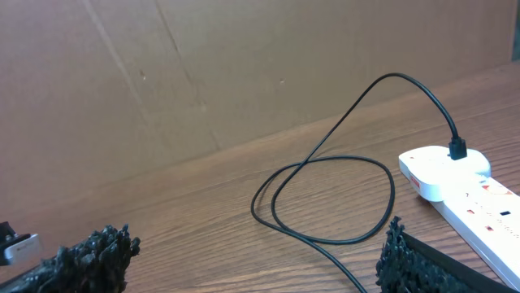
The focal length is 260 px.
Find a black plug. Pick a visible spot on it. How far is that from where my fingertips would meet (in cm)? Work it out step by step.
Where the fingertips would meet: pixel (257, 242), depth ≈ 9.5 cm
Black plug: pixel (457, 145), depth ≈ 26.8 cm
Forward = object depth - fingertip depth = 26.8 - 9.5 = 17.3 cm
Right of the fingertips ≈ 20.6 cm
Down from the fingertips ≈ -3.5 cm
Distance = √(forward² + right² + down²) = √(17.3² + 20.6² + (-3.5)²) = 27.1 cm
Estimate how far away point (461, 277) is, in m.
0.061
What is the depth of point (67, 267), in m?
0.065
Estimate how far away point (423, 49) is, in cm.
54.2
